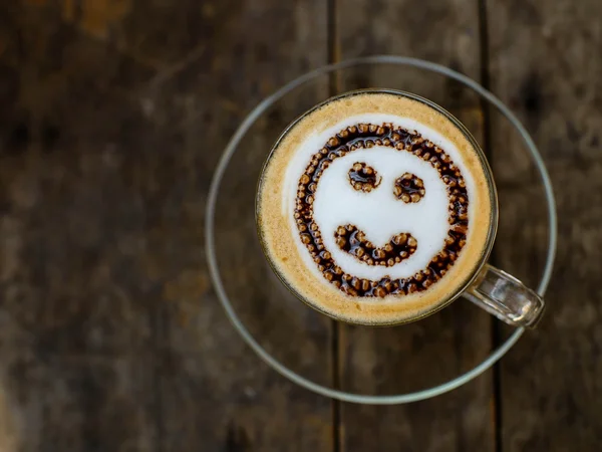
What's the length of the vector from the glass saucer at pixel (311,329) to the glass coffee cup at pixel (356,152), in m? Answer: approximately 0.088 m
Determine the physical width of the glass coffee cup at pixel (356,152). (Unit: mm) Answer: approximately 86 mm
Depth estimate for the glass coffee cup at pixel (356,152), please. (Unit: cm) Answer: approximately 36.8 cm
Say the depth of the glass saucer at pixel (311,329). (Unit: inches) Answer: approximately 16.6 in
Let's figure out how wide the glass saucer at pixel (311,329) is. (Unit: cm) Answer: approximately 14.1 cm
